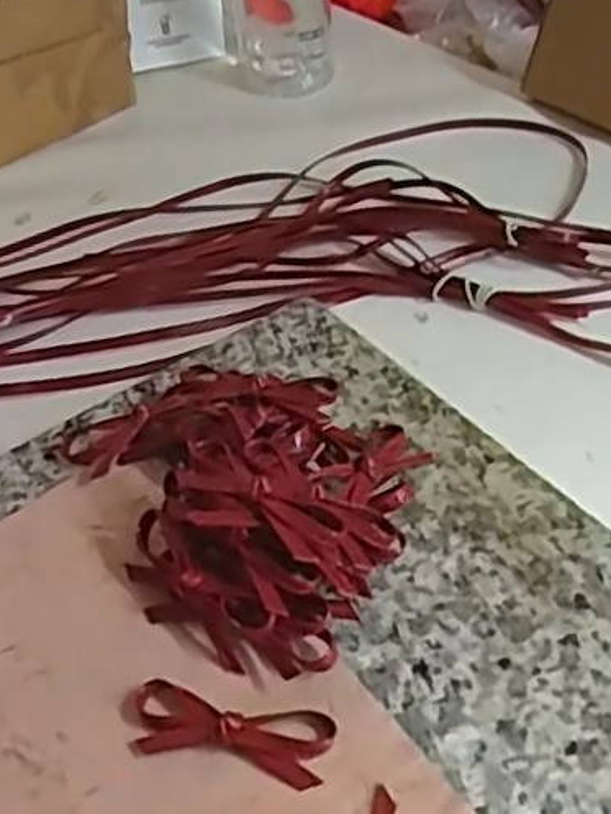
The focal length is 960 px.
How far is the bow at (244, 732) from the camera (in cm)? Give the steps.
Opposite edges: (130, 703), (329, 748)
Real size ≈ 7.3 cm
Apparent size = sqrt((329 - 130)^2 + (748 - 703)^2) = 204 px
Distance = focal length * real size / apparent size = 960 * 7.3 / 204 = 34.4 cm
